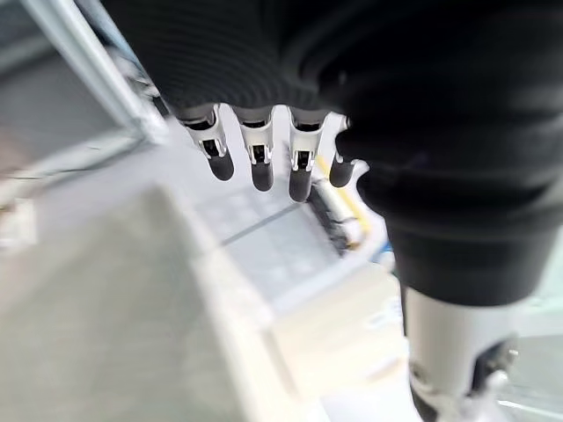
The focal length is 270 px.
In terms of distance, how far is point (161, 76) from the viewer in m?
0.07

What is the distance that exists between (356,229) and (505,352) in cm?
56.1

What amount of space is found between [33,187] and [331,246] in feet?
2.74

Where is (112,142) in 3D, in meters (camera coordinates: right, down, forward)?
(-0.488, -0.238, 0.769)

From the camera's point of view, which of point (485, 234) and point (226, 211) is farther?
point (226, 211)

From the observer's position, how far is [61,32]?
637mm

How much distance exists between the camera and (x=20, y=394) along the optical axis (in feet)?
0.55

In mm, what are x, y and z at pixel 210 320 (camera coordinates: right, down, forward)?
(-42, 50, 149)

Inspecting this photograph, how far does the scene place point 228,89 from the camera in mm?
76

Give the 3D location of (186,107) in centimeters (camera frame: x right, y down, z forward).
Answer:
(-3.2, -3.9, 8.8)

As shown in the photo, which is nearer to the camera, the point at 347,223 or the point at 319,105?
the point at 319,105

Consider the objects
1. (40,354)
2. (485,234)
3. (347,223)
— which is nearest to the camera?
(485,234)

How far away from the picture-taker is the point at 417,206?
0.203 ft

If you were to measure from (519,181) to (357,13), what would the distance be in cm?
4.2

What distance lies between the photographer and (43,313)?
0.477ft

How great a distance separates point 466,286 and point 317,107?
58 mm

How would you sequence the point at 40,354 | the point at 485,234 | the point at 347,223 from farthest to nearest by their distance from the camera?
the point at 347,223 > the point at 40,354 > the point at 485,234

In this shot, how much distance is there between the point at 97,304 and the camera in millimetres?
148

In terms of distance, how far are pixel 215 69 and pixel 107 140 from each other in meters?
0.86

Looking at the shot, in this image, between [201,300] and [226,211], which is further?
[226,211]

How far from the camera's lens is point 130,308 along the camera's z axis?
0.15m

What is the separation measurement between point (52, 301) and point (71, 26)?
2.449 feet

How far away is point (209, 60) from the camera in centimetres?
6.7
